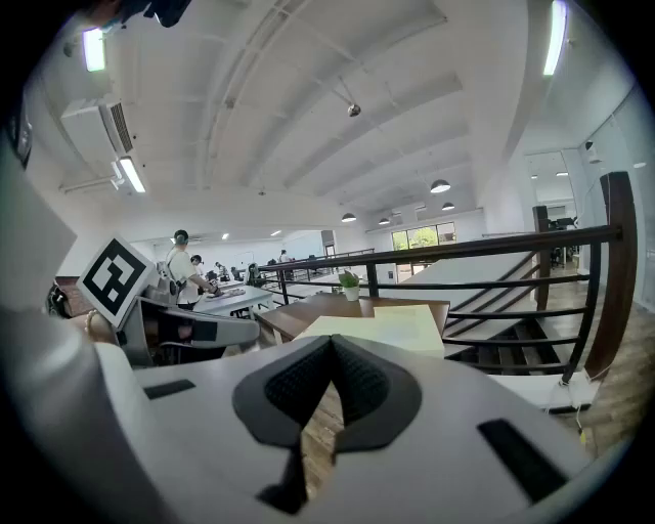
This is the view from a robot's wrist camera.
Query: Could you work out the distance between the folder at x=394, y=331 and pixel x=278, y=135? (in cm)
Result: ~381.7 centimetres
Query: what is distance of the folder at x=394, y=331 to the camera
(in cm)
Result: Roughly 53.6 centimetres from the viewpoint.
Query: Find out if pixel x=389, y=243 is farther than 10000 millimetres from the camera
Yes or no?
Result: no
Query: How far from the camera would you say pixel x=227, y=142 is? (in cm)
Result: 237.7 centimetres or so.
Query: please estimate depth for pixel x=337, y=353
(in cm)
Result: About 9.4 centimetres from the camera.
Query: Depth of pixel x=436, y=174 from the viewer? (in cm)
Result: 407.9 centimetres.
